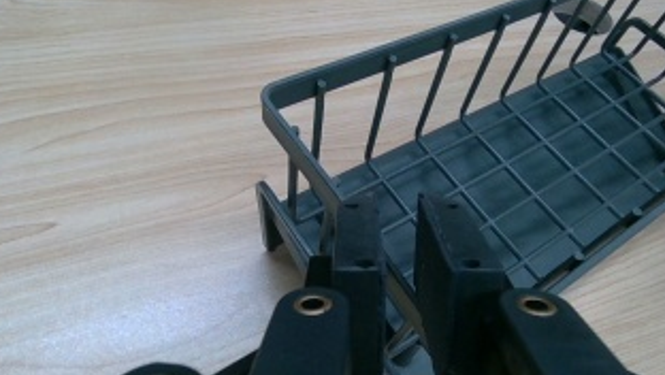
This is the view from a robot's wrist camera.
Operator: What's the range from the camera to the spot at x=610, y=337? (in cm) Tell me briefly.
Robot: 21.1 centimetres or so.
Operator: Give me the depth of the basket near x=542, y=154. (in cm) Tell me briefly.
Robot: The camera is 24.3 centimetres from the basket near x=542, y=154.
Operator: I'd like the distance from the camera to the spot at x=367, y=15. (in cm) Tell me briefly.
Robot: It's about 32.8 centimetres away.
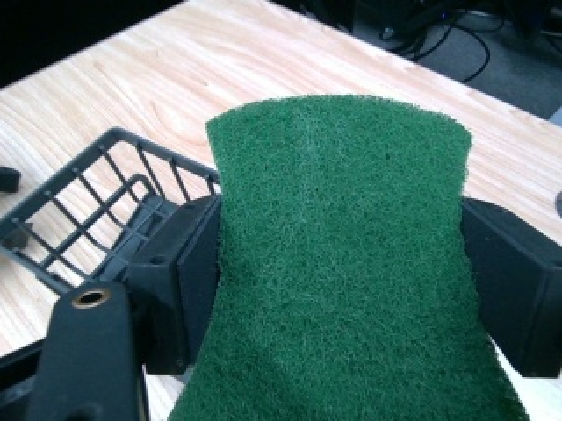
Operator: What's the range from the camera to the spot at x=302, y=213? (in cm) Tell me briefly.
Robot: 8.4 centimetres or so.
Operator: Give me the depth of the spot at x=389, y=164. (in cm) Tell me briefly.
Robot: The camera is 8.5 centimetres from the spot at x=389, y=164.
Operator: I'd like the distance from the camera to the spot at x=97, y=362. (in cm) Tell me briefly.
Robot: It's about 5.2 centimetres away.
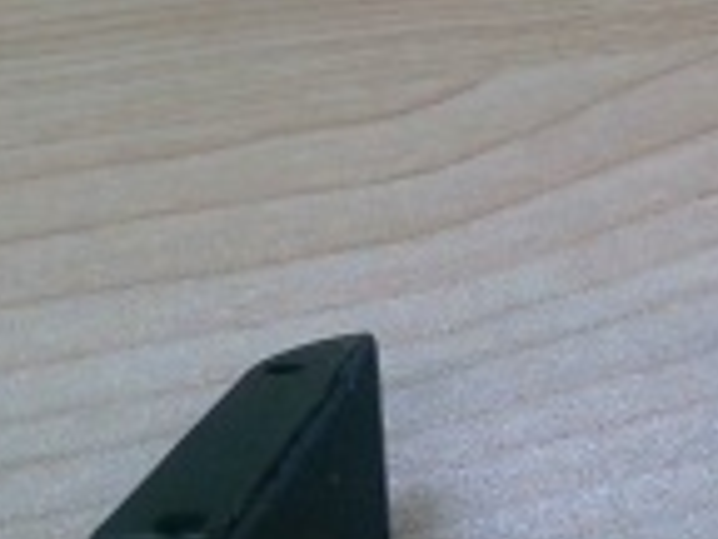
Operator: What's the range from the camera to the spot at x=506, y=421? (in cm) Tell me briefly.
Robot: 11.8 centimetres or so.
Operator: Give me the depth of the spot at x=87, y=476. (in cm) Tell me briefly.
Robot: The camera is 12.4 centimetres from the spot at x=87, y=476.
Operator: I'd like the distance from the camera to the spot at x=436, y=276. (in cm) Tell me briefly.
Robot: It's about 12.9 centimetres away.
